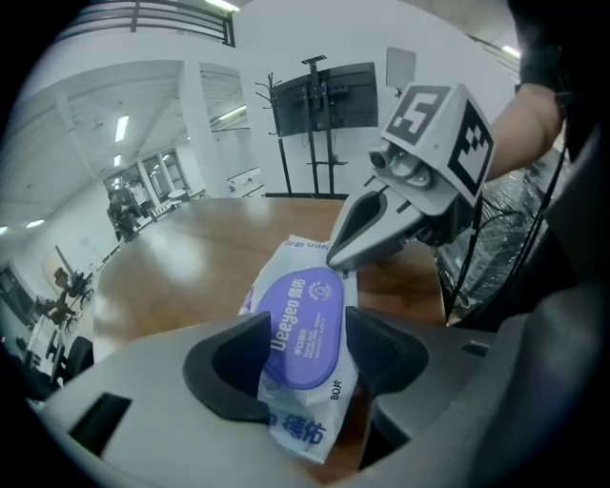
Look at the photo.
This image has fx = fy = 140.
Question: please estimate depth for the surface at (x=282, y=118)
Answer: 1.49 metres

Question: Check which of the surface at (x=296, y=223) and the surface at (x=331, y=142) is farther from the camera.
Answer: the surface at (x=331, y=142)

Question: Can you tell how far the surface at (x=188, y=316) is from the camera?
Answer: 0.15 metres

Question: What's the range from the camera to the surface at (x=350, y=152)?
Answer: 1.58 metres

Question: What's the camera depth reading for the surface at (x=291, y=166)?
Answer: 2.07 metres

